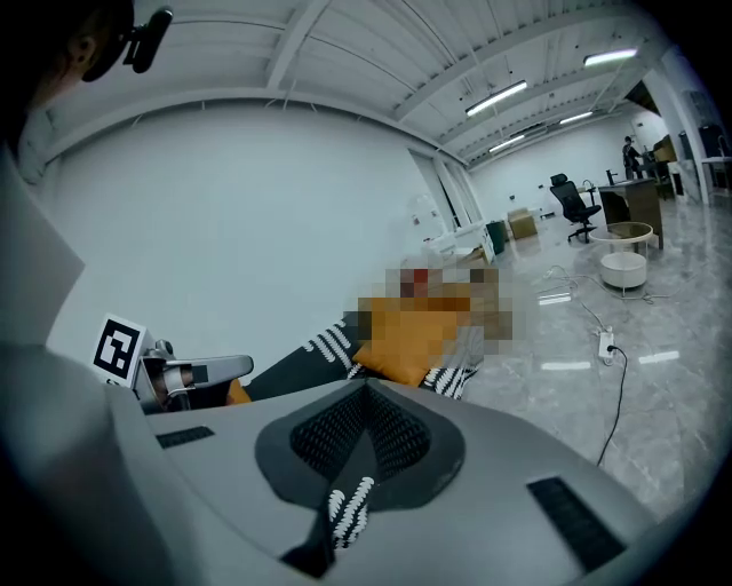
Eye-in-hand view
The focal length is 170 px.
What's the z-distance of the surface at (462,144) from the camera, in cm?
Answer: 324.3 cm.
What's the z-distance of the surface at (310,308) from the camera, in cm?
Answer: 102.4 cm.
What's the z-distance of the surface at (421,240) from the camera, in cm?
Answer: 166.9 cm.
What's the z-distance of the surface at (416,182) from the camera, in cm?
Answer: 212.9 cm.
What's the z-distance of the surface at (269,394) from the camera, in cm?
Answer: 73.1 cm.
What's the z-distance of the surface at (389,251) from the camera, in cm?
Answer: 153.4 cm.
